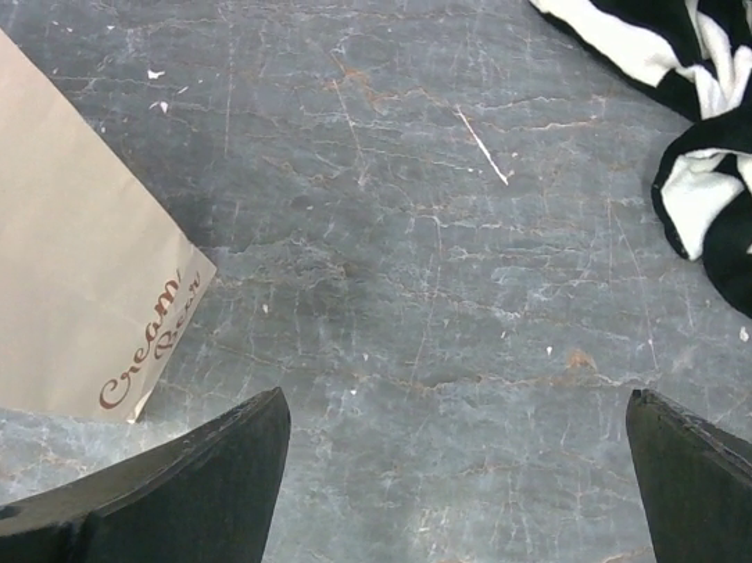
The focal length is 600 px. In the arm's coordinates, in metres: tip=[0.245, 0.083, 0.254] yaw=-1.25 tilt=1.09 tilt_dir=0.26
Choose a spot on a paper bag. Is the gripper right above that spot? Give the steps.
Paper bag: at (43, 271)
Where the gripper would land: (418, 434)
Offset right in the picture: about -0.153 m
Offset up in the picture: about 0.056 m
Picture right, in the arm's axes = (cos(yaw), sin(yaw)) = (cos(-1.25), sin(-1.25)) = (0.315, -0.949)
Picture up, in the arm's axes = (-sin(yaw), cos(yaw)) = (0.949, 0.315)
Move = offset right * picture right + offset up * picture up = -0.153 * (0.315, -0.949) + 0.056 * (0.949, 0.315) = (0.005, 0.163) m
Goal = tip + move = (0.245, 0.083) + (0.005, 0.163) = (0.250, 0.246) m
Length of the move = sqrt(0.005^2 + 0.163^2) = 0.163 m
Lined up (within 0.02 m)? 0.163 >= 0.02, so no
